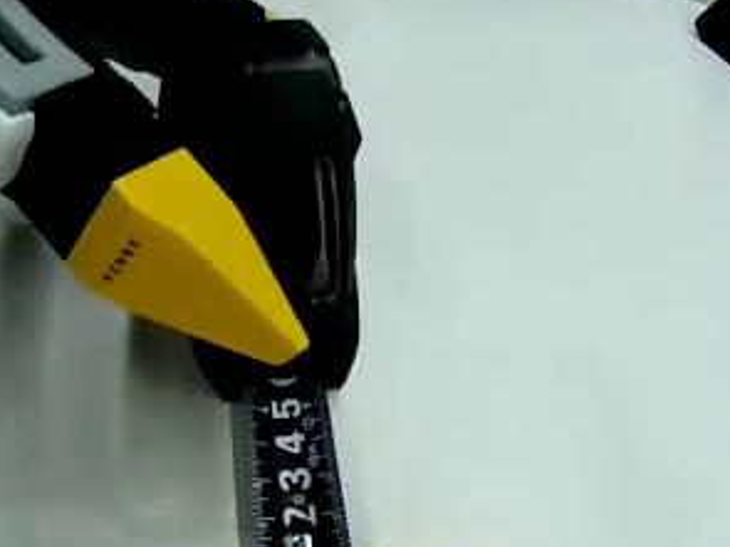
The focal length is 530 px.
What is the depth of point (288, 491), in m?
0.123
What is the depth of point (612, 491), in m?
0.127
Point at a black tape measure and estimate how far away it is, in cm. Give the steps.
Position in the image: (285, 454)
Edges: (240, 500), (340, 485)
Size in the image = sqrt((340 - 240)**2 + (500 - 485)**2) = 101 px
Real size ~ 2.5 cm
Depth = focal length * real size / size in the image = 530 * 2.5 / 101 = 13.1 cm
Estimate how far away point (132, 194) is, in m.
0.086
